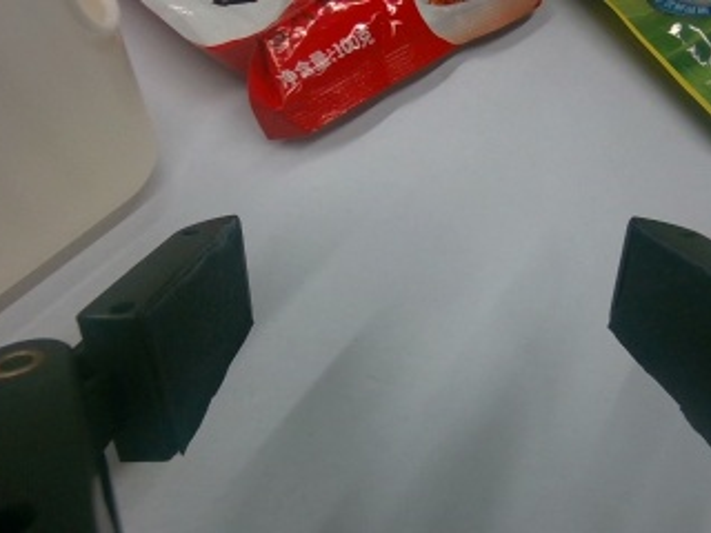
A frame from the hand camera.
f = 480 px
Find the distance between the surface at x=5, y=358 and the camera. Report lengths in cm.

roughly 7.1cm

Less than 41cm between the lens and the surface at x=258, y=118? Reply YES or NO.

YES

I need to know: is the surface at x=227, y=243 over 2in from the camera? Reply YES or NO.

YES

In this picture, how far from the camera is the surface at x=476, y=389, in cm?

roughly 12.2cm

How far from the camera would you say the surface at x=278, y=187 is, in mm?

roughly 158mm

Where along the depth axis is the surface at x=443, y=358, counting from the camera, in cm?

roughly 12.7cm

